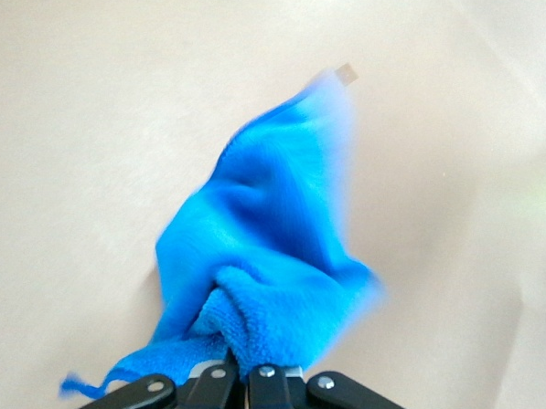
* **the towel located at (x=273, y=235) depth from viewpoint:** 7 in
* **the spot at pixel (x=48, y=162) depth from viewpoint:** 12 in
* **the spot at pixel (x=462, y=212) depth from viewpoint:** 19 in
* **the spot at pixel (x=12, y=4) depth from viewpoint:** 13 in
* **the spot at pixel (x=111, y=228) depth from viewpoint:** 12 in
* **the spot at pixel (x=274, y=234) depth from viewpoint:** 7 in
